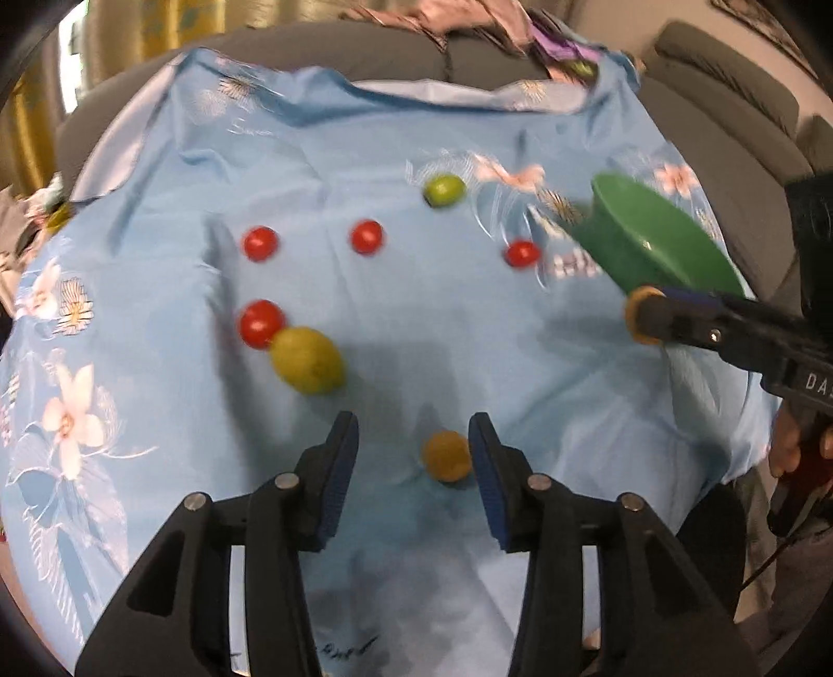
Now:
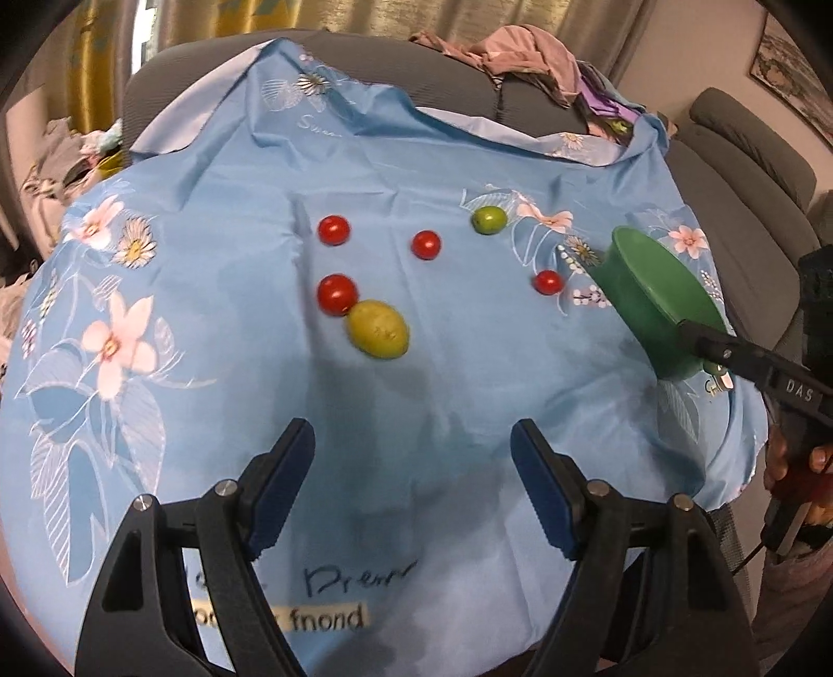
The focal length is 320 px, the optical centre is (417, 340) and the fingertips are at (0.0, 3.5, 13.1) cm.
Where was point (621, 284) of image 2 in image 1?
[611, 242]
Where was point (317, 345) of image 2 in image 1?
[243, 388]
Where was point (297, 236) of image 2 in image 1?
[210, 266]
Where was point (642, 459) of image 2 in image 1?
[658, 460]
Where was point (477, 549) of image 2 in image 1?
[452, 607]
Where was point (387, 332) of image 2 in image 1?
[310, 364]
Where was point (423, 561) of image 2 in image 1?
[383, 636]
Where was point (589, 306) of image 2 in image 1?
[574, 275]
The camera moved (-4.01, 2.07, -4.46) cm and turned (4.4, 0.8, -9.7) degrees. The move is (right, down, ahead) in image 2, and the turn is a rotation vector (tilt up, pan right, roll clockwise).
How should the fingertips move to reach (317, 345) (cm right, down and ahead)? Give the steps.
Same point in image 1: (243, 388)
Lens distortion: too large to triangulate
Depth ≈ 19.6 cm
Right of the camera ≈ -6.4 cm
Down from the camera ≈ 0.3 cm
Offset = (right, down, depth) − fingertips = (-6.4, 0.3, 19.6) − (0.0, 3.5, 13.1) = (-6.4, -3.2, 6.5) cm
Would the fingertips close on that exact spot? no
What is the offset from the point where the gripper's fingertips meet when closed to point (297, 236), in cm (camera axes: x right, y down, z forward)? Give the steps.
Same point in image 1: (210, 266)
Lens distortion: too large to triangulate
Depth ≈ 23.0 cm
Right of the camera ≈ -9.5 cm
Down from the camera ≈ -8.2 cm
Offset = (right, down, depth) − fingertips = (-9.5, -8.2, 23.0) − (0.0, 3.5, 13.1) = (-9.5, -11.7, 9.9) cm
Would the fingertips close on that exact spot? no
